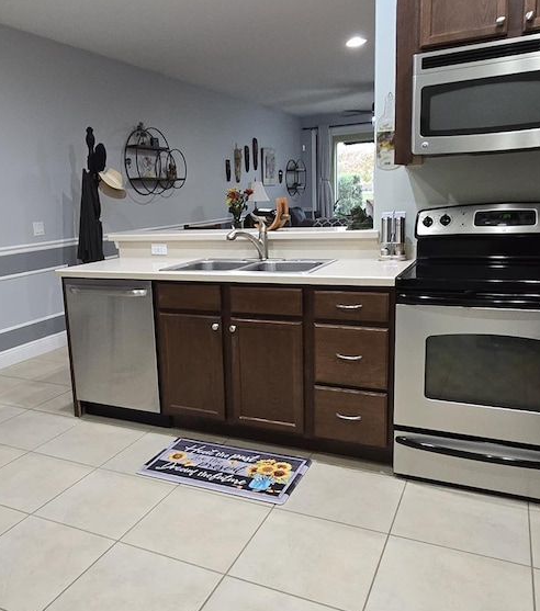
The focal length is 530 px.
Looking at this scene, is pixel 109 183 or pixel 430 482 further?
pixel 109 183

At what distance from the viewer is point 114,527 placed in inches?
77.6

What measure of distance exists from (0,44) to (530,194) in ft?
12.1

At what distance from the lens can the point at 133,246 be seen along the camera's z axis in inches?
133

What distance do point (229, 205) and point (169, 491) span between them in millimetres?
1988

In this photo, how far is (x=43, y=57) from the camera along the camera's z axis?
13.6 ft

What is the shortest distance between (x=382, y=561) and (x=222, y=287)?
1.30 meters

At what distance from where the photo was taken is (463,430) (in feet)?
7.02

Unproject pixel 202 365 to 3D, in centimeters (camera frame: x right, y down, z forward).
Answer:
(-33, 30, 258)

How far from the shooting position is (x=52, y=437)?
2747 millimetres

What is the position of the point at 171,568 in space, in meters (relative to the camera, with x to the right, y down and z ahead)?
(-0.33, 0.88, 1.74)

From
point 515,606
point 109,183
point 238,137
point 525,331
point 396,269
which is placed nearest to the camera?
point 515,606

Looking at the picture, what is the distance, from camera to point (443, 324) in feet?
6.84

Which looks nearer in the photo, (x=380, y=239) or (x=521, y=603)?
(x=521, y=603)

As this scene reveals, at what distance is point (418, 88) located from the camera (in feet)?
7.31

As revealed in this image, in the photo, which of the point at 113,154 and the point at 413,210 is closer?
the point at 413,210

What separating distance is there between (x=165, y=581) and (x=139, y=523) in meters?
0.35

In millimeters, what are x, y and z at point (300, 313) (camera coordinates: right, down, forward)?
(130, 34, 2342)

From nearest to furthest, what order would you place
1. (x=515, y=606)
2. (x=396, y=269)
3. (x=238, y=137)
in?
(x=515, y=606) → (x=396, y=269) → (x=238, y=137)

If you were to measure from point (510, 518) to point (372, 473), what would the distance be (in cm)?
55

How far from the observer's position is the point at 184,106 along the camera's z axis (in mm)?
6127

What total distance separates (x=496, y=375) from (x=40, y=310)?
11.6 feet

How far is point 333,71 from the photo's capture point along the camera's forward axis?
6210 mm
